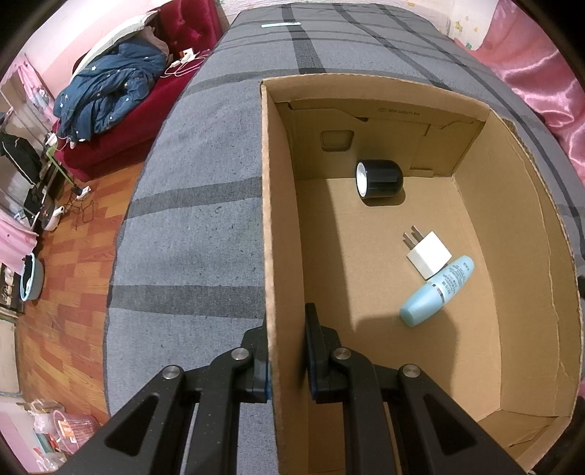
Distance between the point at (326, 126) and the point at (328, 259) please
(Unit: m)
Answer:
0.111
Which sits further from the lens, the point at (98, 260) or the point at (328, 259)?
Answer:
point at (98, 260)
If I'm looking through this camera, how far away is the point at (440, 269) (m)?
Answer:
0.158
Looking at this photo, what's the depth of the point at (399, 149) (m)?
Answer:
0.181
Depth-wise, the point at (326, 126) or the point at (456, 202): which comes first?
Answer:
point at (326, 126)
How far do you reckon the point at (399, 149) is from the point at (110, 311) (m)?
Answer:
0.347
How far off is the point at (110, 311) from whoever took this picture (m)?
Answer:
0.186
